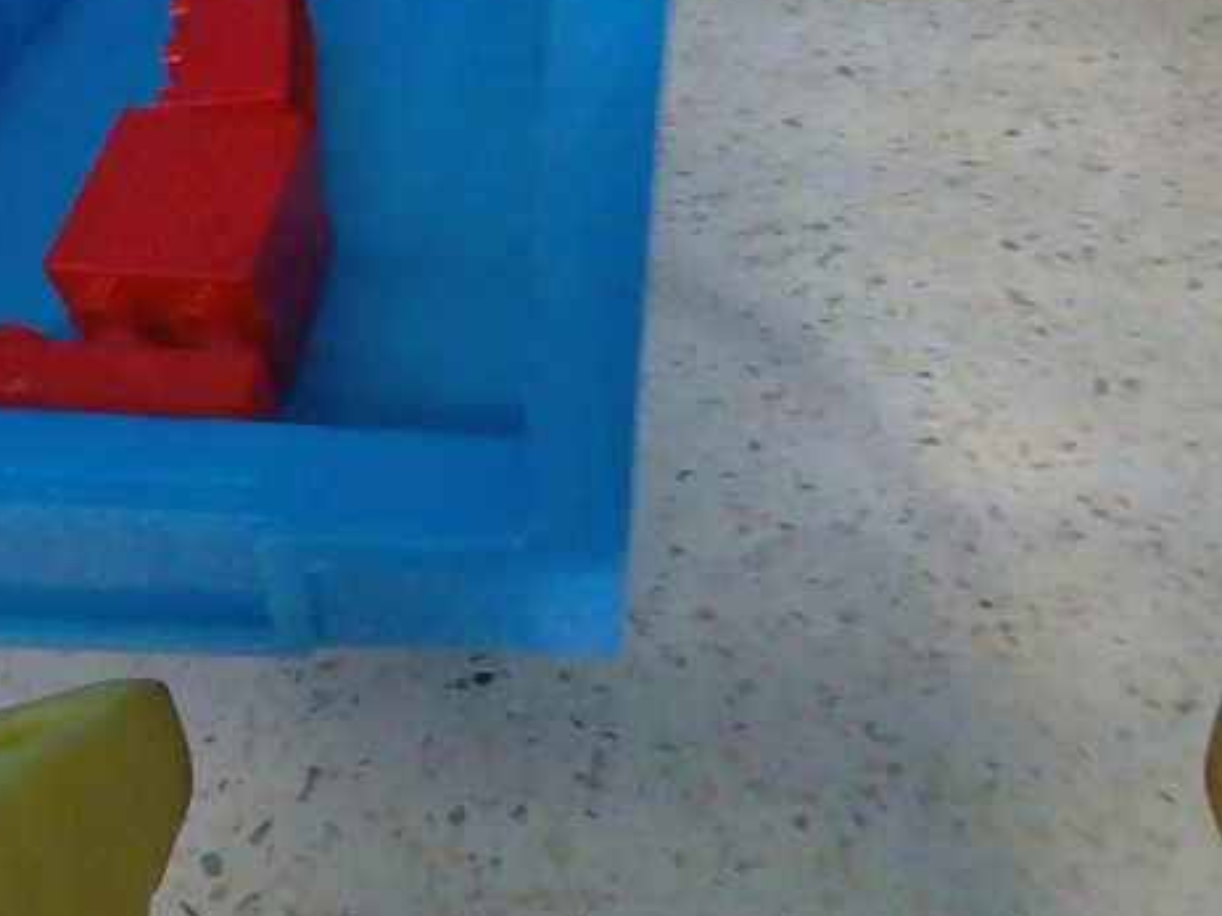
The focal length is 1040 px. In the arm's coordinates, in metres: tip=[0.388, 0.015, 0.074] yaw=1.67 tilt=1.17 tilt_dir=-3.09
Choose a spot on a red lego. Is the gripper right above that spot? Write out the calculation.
Red lego: at (191, 246)
Spot straight below the gripper: (647, 904)
Error right in the image ≈ -0.074 m
Error up in the image ≈ 0.081 m
Image right, in the arm's axes = (cos(yaw), sin(yaw)) = (cos(1.67), sin(1.67)) = (-0.099, 0.995)
Image up, in the arm's axes = (-sin(yaw), cos(yaw)) = (-0.995, -0.099)
Move = error right × image right + error up × image up = -0.074 × (-0.099, 0.995) + 0.081 × (-0.995, -0.099) = (-0.073, -0.082) m
New position = tip + move = (0.388, 0.015) + (-0.073, -0.082) = (0.315, -0.067) m
Length of the move = √((-0.073)² + (-0.082)²) = 0.110 m
Lined up (within 0.02 m)? 0.110 ≥ 0.02, so no
